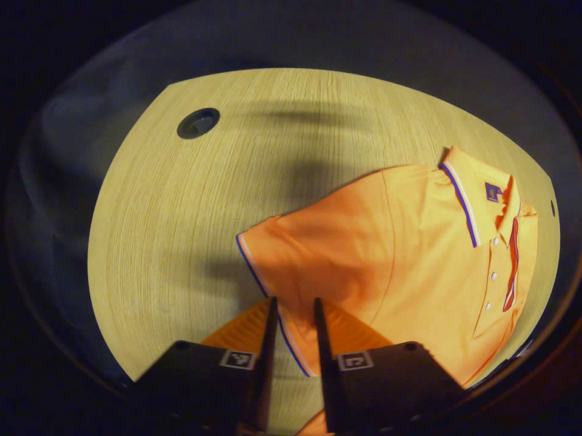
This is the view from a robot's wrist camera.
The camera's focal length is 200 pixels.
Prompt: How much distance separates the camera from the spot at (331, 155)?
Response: 0.172 m

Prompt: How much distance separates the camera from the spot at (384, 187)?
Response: 0.158 m

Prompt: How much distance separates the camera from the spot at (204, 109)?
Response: 0.198 m

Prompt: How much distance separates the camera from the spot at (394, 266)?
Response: 0.142 m

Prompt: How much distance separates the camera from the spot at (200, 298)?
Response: 0.149 m

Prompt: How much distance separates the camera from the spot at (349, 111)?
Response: 0.185 m

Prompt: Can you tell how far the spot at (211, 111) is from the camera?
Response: 0.196 m

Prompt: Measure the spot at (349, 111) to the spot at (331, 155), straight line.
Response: 0.080 m

